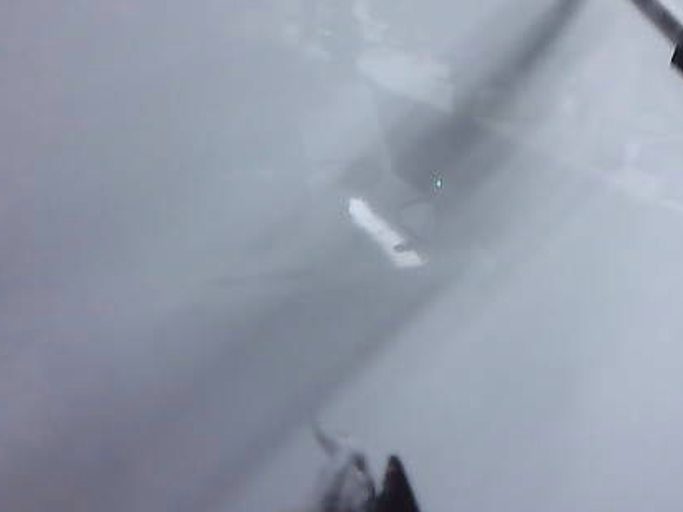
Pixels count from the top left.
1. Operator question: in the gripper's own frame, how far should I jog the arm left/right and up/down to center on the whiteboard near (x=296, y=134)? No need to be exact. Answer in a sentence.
It's 7cm to the left and 9cm down.
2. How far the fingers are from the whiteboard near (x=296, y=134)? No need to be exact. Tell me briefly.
Close to 31cm.
